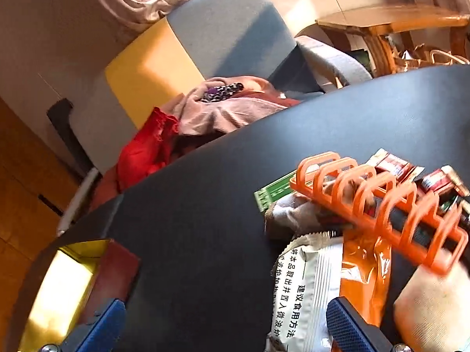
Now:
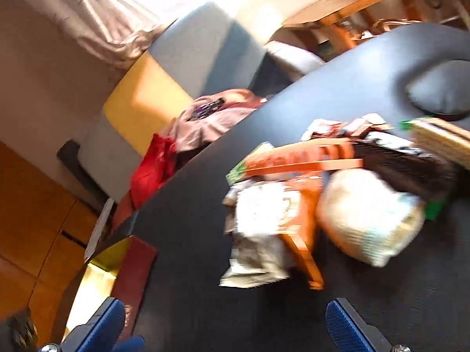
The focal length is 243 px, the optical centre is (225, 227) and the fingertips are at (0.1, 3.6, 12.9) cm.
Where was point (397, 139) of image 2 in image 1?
out of view
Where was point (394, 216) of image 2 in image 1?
out of view
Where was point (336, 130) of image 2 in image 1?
[408, 174]
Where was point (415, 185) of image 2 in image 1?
out of view
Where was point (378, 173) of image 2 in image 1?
[469, 269]
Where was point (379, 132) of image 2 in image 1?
[465, 201]
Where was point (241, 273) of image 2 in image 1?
out of view
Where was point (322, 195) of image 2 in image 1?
[407, 286]
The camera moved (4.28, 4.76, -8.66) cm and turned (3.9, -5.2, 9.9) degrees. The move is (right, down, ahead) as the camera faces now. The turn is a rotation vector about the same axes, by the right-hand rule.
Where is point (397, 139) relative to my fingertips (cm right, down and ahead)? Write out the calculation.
Same point in image 1: out of view, so can't triangulate
Depth ~ 17.4 cm
Right of the camera ~ 16.2 cm
Down from the camera ~ -8.3 cm
From the fingertips = (right, down, depth) - fingertips = (16.2, -8.3, 17.4) - (0.1, 3.6, 12.9) = (16.1, -11.9, 4.5) cm
Would closing now pinch that exact spot? no
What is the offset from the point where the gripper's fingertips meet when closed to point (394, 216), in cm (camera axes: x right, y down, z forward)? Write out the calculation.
Same point in image 1: out of view, so can't triangulate
Depth ~ 13.6 cm
Right of the camera ~ 11.5 cm
Down from the camera ~ -0.8 cm
From the fingertips = (right, down, depth) - fingertips = (11.5, -0.8, 13.6) - (0.1, 3.6, 12.9) = (11.4, -4.4, 0.7) cm
Would closing now pinch that exact spot? no
